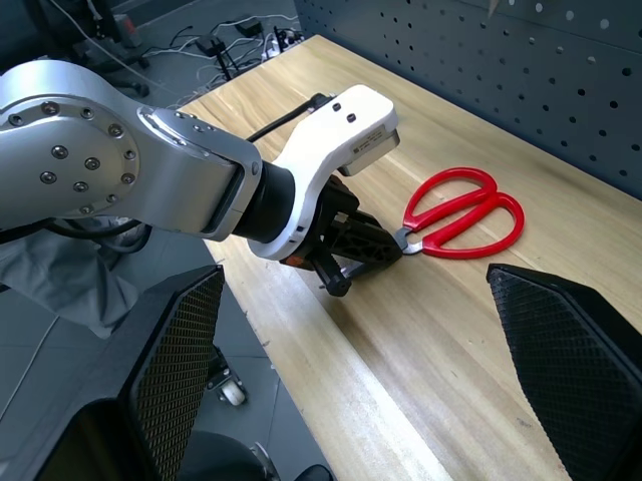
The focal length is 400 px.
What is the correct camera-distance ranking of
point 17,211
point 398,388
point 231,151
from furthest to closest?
point 398,388 > point 231,151 > point 17,211

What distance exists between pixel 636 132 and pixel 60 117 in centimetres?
35.1

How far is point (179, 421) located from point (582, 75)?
34.5 cm

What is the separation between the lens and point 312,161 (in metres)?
0.23

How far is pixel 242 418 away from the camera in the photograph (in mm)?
943

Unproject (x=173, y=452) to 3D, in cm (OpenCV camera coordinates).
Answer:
(-2.5, 3.7, 6.8)

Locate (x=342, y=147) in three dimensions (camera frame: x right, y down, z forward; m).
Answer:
(0.015, -0.052, 0.225)

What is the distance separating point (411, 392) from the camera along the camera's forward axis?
0.24m

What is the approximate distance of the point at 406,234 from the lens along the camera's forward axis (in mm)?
321

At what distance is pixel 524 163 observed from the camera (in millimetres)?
344

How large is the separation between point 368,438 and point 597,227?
0.732ft

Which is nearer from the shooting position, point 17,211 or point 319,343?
point 17,211

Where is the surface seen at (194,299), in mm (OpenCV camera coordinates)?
(-25, 12, 81)

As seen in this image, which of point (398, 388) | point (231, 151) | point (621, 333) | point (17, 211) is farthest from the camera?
point (398, 388)

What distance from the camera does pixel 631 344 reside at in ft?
0.21

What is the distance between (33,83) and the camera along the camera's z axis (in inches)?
6.12

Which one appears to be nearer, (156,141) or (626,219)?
(156,141)

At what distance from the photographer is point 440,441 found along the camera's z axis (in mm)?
223

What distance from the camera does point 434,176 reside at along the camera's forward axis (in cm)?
34.9

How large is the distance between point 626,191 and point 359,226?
218 mm

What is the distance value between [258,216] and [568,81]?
0.26 m

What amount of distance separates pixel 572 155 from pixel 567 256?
107mm

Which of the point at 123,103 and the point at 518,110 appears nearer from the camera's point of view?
the point at 123,103
